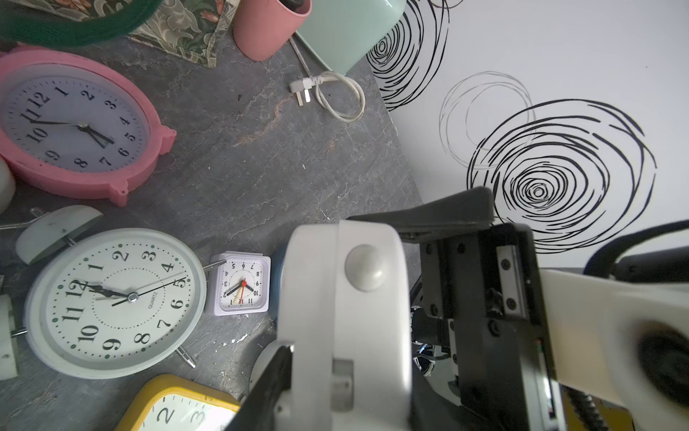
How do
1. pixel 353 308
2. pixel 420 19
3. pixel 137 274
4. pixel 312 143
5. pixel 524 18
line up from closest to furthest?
pixel 353 308
pixel 137 274
pixel 312 143
pixel 524 18
pixel 420 19

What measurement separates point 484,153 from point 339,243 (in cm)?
62.5

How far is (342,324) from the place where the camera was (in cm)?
7.1

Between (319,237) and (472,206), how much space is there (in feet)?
0.296

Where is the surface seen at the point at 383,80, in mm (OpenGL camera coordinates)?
(112, 352, -659)

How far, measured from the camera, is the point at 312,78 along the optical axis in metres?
0.395

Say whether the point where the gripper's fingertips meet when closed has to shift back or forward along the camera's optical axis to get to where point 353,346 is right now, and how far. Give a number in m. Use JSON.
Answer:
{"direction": "back", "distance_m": 0.025}

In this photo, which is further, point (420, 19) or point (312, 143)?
point (420, 19)

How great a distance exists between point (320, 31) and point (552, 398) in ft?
1.618

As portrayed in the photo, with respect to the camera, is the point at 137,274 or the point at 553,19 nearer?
the point at 137,274

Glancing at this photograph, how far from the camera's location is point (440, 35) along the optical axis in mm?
545

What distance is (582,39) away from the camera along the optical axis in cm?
42.4

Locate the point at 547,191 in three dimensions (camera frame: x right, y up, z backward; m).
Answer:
(0.457, 0.056, -0.536)

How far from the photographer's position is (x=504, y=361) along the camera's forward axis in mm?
122

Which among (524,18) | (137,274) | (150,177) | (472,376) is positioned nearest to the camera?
(472,376)

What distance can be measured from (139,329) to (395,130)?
0.665 m

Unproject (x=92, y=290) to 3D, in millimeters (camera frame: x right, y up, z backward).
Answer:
(-183, -49, -176)

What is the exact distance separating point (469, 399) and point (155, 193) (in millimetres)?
313

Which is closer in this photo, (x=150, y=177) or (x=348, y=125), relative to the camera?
(x=150, y=177)

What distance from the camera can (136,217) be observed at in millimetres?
234

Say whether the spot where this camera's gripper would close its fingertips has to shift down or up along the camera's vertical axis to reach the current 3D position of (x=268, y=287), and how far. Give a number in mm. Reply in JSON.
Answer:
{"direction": "down", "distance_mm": 26}

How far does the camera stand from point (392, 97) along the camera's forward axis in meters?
0.661

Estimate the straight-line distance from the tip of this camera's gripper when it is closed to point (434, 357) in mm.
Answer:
530

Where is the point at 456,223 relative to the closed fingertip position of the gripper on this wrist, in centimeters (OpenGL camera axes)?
(6.0, 4.8, -3.2)

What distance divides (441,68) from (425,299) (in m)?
0.576

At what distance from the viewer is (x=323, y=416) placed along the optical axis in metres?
0.067

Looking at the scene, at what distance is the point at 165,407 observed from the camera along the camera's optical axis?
0.657ft
